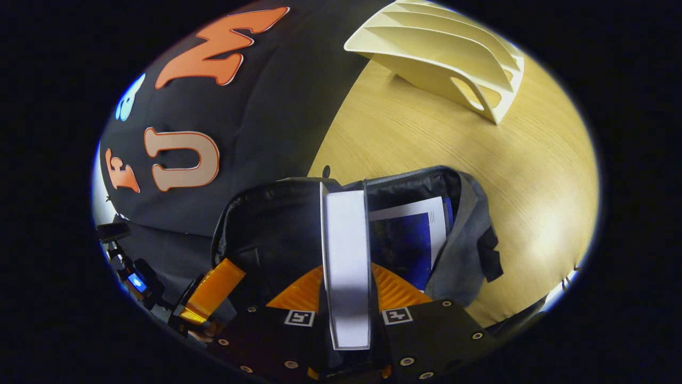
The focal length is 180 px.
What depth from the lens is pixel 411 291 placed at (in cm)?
8.8

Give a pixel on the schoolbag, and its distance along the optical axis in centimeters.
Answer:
[463, 234], 17.4 centimeters

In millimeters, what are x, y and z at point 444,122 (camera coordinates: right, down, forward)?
(178, -146, 233)

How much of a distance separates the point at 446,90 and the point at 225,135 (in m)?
0.59

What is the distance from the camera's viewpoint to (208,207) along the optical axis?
598mm

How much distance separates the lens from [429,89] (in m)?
0.24

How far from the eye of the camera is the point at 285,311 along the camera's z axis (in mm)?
65

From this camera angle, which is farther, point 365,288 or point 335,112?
point 335,112

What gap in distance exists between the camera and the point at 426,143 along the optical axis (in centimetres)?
27.0

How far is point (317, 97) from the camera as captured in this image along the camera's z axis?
0.47 meters

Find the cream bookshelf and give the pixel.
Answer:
(453, 59)

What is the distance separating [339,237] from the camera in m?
0.12

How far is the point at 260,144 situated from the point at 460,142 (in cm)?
56.8

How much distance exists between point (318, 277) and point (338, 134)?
530 mm

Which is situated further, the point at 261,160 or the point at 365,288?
the point at 261,160

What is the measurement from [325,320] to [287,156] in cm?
63.7

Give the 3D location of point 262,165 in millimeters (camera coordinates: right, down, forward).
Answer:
(-298, -132, 593)

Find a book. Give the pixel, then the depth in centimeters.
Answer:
(347, 250), 11.9 centimeters

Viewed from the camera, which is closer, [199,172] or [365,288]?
[365,288]

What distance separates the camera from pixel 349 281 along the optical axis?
11.3cm
